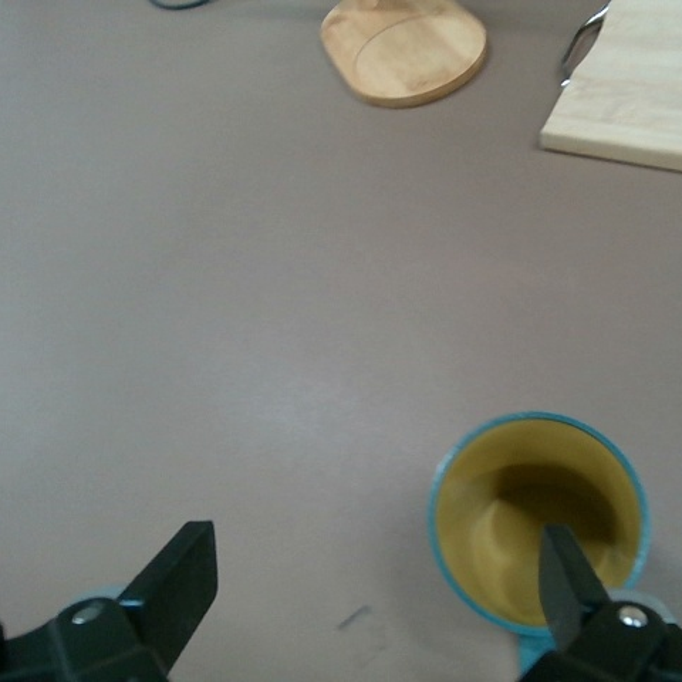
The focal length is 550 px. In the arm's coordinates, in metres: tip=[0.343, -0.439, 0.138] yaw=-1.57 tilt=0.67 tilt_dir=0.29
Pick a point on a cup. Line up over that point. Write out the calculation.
Cup: at (526, 472)
Where the gripper would land: (456, 608)
Gap right in the image ≈ 0.044 m
Gap up in the image ≈ 0.060 m
Image right, in the arm's axes = (cos(yaw), sin(yaw)) = (cos(-1.57), sin(-1.57)) = (0.001, -1.000)
Image up, in the arm's axes = (-sin(yaw), cos(yaw)) = (1.000, 0.001)
Move = gap right · image right + gap up · image up = 0.044 · (0.001, -1.000) + 0.060 · (1.000, 0.001) = (0.060, -0.044) m
New position = tip + move = (0.343, -0.439) + (0.060, -0.044) = (0.403, -0.483) m
Distance to move = √(0.060² + (-0.044)²) = 0.074 m
Lined up before the move (within 0.02 m)? 0.074 ≥ 0.02, so no
